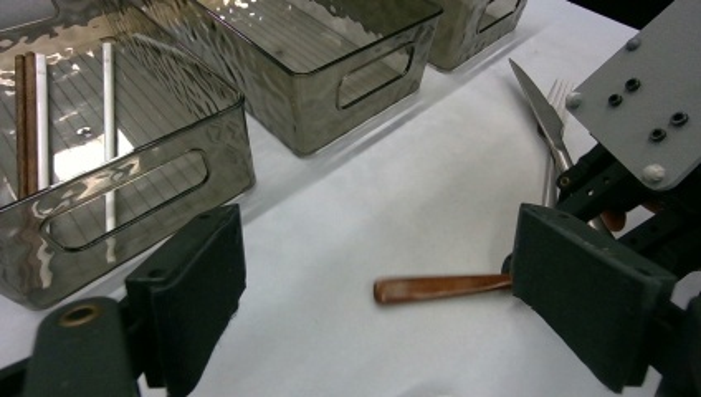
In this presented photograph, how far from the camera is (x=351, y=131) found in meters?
0.30

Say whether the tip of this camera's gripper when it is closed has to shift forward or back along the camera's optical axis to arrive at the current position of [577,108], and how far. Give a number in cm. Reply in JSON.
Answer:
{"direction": "forward", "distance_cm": 4.3}

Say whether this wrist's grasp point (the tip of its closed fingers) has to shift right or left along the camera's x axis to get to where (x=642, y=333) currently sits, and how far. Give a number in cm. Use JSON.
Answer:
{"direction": "right", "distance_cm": 4.2}

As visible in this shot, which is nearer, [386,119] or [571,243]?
[571,243]

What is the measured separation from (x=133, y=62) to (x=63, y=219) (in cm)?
17.8

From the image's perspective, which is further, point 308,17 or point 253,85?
point 308,17

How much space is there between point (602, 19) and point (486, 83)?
0.826 ft

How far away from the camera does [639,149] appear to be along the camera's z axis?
137 mm

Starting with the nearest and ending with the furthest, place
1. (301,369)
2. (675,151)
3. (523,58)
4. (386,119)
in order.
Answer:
(675,151)
(301,369)
(386,119)
(523,58)

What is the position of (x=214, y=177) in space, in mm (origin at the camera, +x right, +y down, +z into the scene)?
(-85, -13, 225)

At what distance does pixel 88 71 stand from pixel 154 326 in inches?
14.11

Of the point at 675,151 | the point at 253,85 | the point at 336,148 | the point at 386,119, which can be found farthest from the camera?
the point at 386,119

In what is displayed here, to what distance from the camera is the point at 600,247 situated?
71 millimetres

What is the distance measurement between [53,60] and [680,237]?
48.0cm

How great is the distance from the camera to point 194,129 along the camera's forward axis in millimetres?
191

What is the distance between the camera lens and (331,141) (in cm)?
29.1

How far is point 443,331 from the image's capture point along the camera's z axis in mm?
211

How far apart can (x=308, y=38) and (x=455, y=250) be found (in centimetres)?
27.5

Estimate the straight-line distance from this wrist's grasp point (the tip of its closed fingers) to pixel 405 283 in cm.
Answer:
11.9

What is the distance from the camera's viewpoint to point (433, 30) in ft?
0.96

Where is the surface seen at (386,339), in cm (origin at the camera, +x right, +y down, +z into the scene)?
(2.0, 8.1, 20.5)

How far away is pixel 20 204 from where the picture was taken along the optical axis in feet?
0.50

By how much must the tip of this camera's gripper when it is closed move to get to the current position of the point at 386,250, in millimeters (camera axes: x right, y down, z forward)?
(14, 27, 127)

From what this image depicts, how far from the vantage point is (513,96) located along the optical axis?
354 mm

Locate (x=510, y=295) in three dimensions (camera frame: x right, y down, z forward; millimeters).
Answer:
(102, 62, 228)

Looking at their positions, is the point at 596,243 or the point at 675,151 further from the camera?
the point at 675,151

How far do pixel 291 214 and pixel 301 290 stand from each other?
2.23 inches
